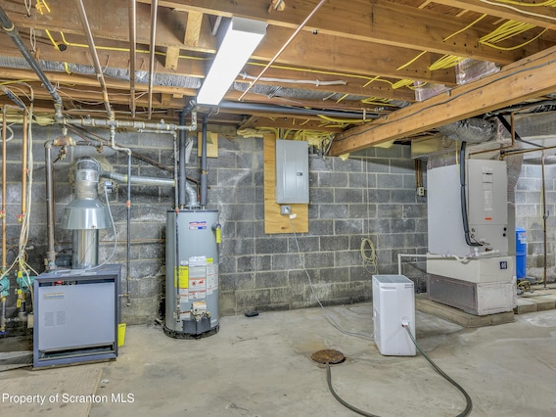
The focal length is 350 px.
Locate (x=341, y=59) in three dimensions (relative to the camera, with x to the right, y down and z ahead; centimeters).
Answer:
(43, -101, 234)

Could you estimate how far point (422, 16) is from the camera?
202 cm

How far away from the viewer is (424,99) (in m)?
2.99

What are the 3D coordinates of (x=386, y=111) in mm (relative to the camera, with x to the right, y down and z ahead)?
(1065, -959, 3414)

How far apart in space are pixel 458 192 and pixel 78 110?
399 centimetres

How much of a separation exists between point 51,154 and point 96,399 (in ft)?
7.55

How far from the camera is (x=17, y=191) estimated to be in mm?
3357

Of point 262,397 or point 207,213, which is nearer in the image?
point 262,397

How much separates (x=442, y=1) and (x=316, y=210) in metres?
3.00

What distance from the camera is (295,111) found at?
3.23m

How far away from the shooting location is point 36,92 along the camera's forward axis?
109 inches

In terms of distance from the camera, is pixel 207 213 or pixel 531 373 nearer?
pixel 531 373

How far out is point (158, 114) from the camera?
11.9 feet

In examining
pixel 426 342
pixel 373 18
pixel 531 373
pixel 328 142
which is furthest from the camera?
pixel 328 142

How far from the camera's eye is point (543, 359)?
2778 mm

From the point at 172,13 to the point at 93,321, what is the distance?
7.69 ft

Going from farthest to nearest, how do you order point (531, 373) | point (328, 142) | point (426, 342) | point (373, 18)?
point (328, 142)
point (426, 342)
point (531, 373)
point (373, 18)

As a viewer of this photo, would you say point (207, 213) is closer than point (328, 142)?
Yes

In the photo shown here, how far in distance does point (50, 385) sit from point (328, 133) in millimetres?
3615

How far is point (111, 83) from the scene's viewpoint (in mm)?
2522

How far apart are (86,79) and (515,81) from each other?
2.95 metres

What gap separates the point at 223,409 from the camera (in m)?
2.11

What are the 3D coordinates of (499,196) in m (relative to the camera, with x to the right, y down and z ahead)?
(2.50, -0.14, 3.92)
